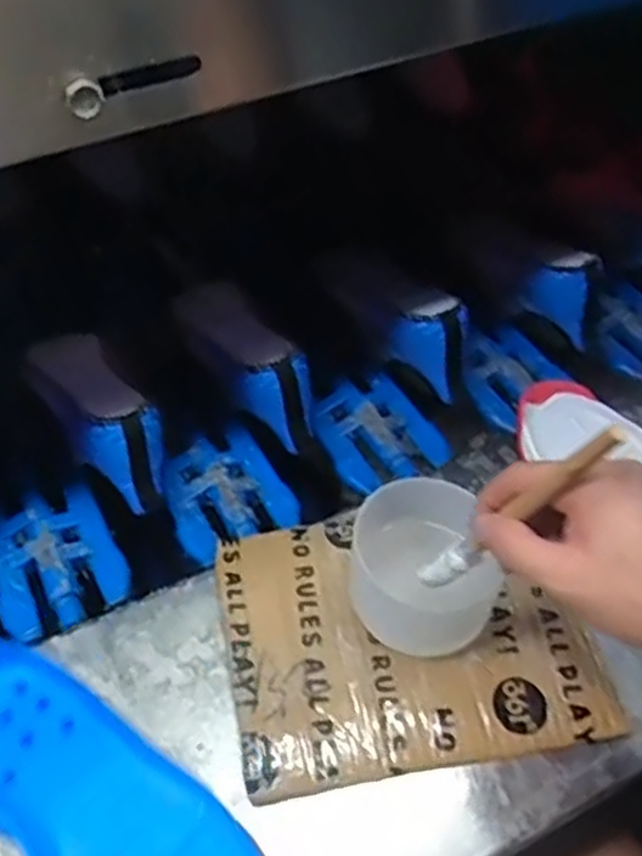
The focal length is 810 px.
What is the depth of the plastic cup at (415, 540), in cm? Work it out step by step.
Opposite edges: (426, 477), (426, 657)
Physical size across the line of sight ~ 11.2 cm
Size in the image = 657 - 477 = 180 px
Distance = focal length * physical size / size in the image = 810 * 11.2 / 180 = 50.4 cm
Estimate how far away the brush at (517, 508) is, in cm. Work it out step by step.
Opposite edges: (424, 584), (624, 435)
Physical size across the line of sight ~ 13.0 cm
Size in the image = sqrt((624 - 424)**2 + (584 - 435)**2) = 249 px
Distance = focal length * physical size / size in the image = 810 * 13.0 / 249 = 42.3 cm
